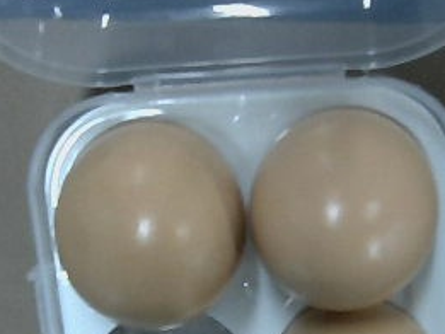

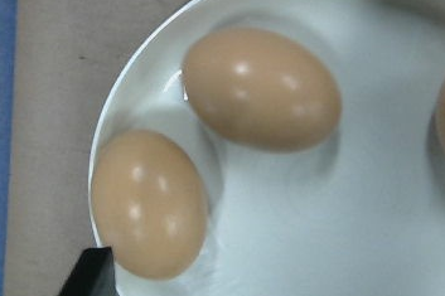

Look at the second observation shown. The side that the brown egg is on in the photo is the left.
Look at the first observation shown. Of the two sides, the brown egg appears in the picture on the left.
